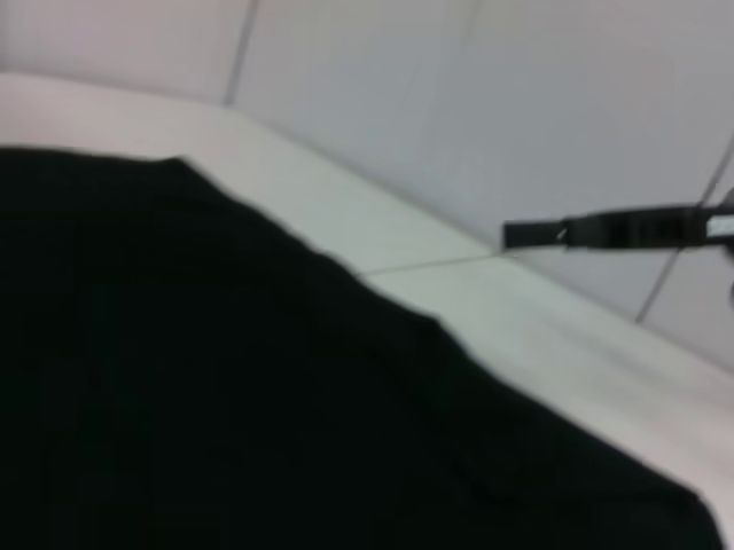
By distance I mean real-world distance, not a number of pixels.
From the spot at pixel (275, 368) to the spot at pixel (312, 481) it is 0.111 m.
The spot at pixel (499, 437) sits 0.487 m from the camera.
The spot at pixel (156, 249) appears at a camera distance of 0.578 m.
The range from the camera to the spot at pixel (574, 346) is 0.728 m.
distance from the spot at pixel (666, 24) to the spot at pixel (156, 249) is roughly 0.642 m
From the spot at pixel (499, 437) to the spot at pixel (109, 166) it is 0.474 m.
